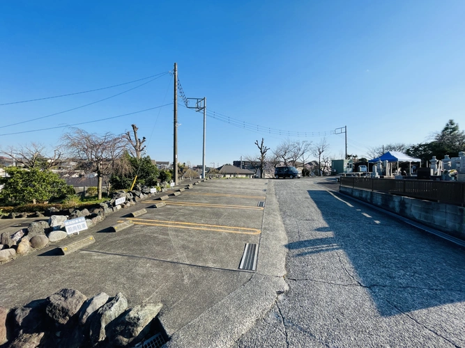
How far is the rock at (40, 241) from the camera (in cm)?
358.0
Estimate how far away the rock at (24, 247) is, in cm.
337.9
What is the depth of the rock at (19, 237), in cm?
368.8
